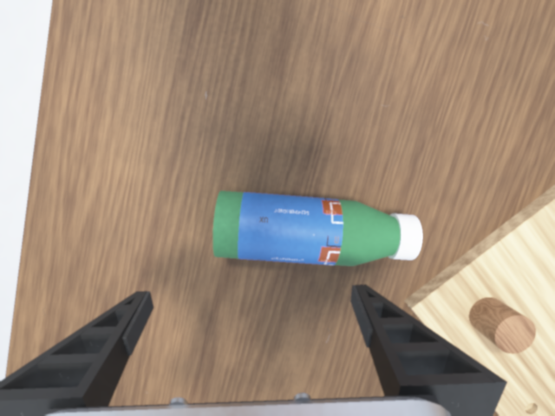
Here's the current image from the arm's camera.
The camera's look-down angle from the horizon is 81 degrees.
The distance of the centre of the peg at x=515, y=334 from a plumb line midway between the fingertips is 0.175m.
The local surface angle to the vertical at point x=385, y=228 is 56 degrees.
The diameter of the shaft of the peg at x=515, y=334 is 0.027m.
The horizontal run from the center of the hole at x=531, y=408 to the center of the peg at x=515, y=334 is 0.091m.
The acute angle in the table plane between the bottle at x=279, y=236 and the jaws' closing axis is 6 degrees.
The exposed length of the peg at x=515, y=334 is 0.027m.
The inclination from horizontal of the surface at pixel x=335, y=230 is 16 degrees.
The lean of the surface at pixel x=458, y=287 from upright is 90 degrees.
